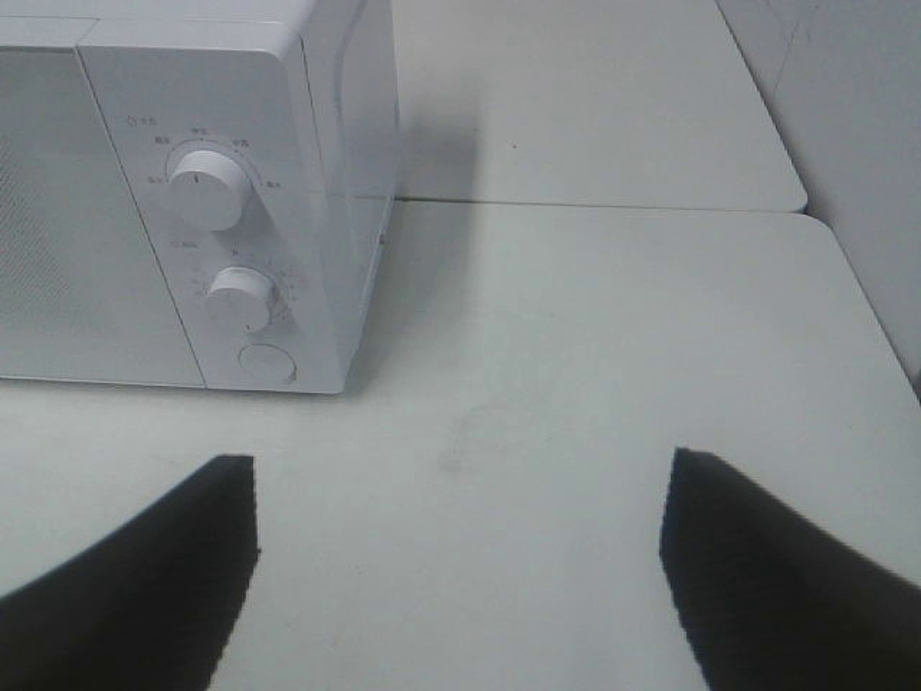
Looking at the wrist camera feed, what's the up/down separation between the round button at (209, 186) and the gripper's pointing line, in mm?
up 6 millimetres

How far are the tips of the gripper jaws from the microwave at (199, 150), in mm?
about 289 millimetres

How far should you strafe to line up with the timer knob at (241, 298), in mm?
left 118 millimetres

